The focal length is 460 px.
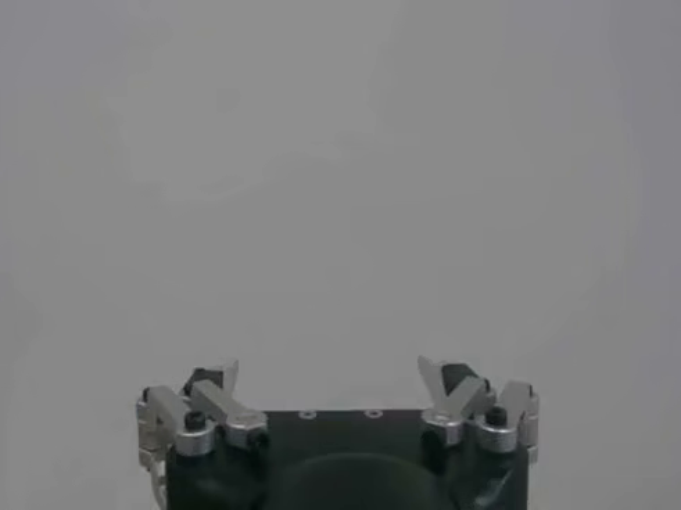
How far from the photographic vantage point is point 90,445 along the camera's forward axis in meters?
0.404

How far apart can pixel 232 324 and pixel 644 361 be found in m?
0.356

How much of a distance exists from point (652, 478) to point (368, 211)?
0.322 m

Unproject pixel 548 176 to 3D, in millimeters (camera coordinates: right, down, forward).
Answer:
(184, -69, 421)

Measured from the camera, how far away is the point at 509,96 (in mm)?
416

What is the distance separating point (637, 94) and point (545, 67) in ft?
0.274

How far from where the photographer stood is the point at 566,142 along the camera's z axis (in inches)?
16.51

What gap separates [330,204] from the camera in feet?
1.386

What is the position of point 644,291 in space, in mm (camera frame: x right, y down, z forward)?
(263, 32, 413)

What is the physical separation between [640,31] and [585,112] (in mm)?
84

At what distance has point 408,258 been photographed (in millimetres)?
423

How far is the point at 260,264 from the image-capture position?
0.411 meters

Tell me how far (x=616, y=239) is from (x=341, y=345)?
262 mm

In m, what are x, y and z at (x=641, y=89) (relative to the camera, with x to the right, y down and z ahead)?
(0.263, -0.145, 0.419)

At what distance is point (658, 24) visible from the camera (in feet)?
1.379

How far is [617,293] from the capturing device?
0.415 m

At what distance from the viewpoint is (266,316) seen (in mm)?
412

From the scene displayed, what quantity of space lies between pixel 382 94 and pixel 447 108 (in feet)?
0.198
